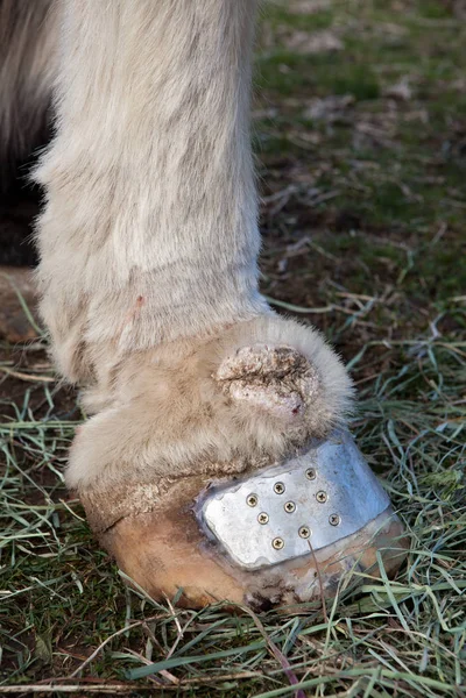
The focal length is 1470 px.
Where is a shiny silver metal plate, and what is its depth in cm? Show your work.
Position in the image: (294, 504)
Opposite edges: (212, 534), (375, 478)
Size in the image = sqrt((375 - 212)^2 + (534 - 478)^2) = 172 px
True size: about 7.6 cm
Distance = focal length * true size / size in the image = 1470 * 7.6 / 172 = 65.0 cm
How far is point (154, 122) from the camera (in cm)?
64.6
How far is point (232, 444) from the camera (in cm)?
64.7
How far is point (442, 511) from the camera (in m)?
0.726
